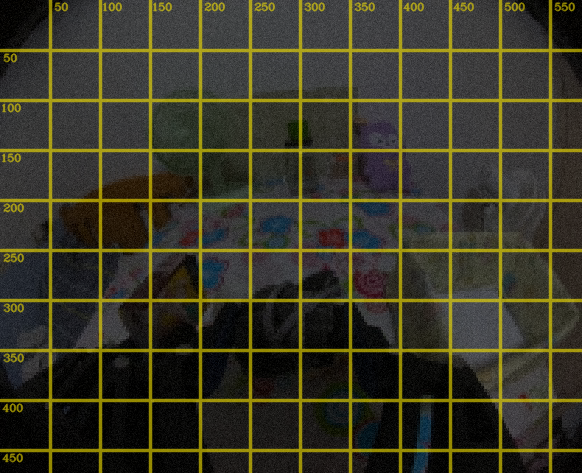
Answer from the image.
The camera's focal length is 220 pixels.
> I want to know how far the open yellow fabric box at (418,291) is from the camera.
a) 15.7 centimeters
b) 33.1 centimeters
a
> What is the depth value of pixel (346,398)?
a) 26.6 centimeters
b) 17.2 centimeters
b
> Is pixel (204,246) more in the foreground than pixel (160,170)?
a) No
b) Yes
b
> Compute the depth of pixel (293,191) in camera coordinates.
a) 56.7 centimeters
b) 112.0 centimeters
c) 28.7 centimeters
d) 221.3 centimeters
a
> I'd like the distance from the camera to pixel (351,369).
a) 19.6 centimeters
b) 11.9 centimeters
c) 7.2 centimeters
a
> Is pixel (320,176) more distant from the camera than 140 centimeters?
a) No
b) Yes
a
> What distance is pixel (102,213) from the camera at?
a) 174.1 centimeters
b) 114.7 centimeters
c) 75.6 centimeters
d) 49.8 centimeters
c
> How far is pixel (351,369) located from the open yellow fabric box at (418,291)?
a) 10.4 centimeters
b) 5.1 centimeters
a
